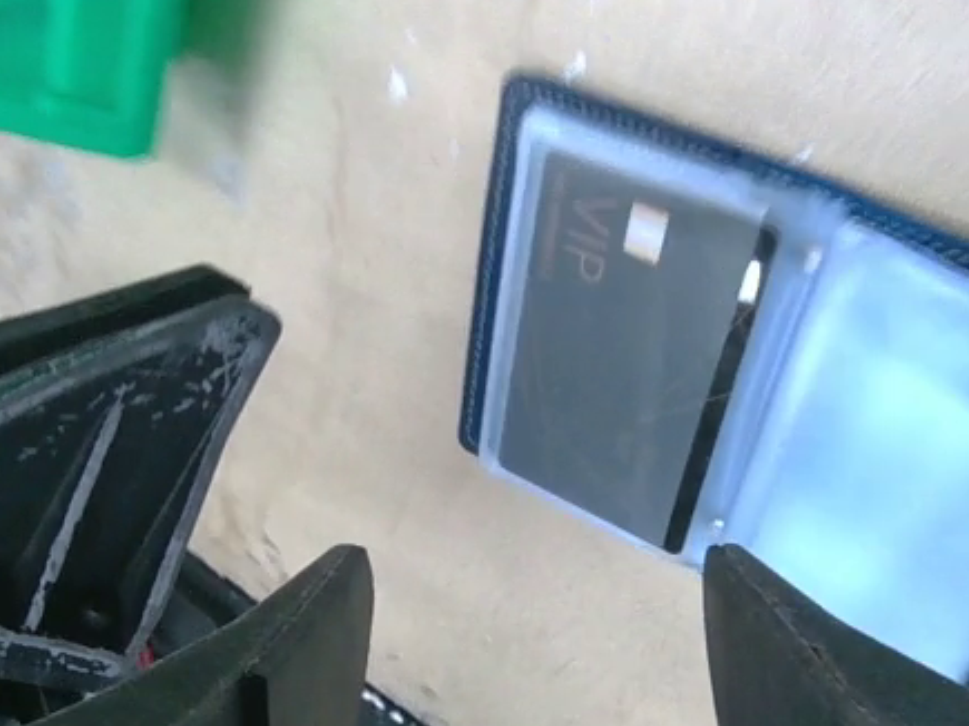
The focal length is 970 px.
How far in front of the tool tip does the black VIP credit card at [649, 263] sit along the approach axis, ignoring sideways offset? In m, please. Leave out the unit. Answer: 0.078
Is the black VIP credit card on the gripper's right or left side? Answer: right
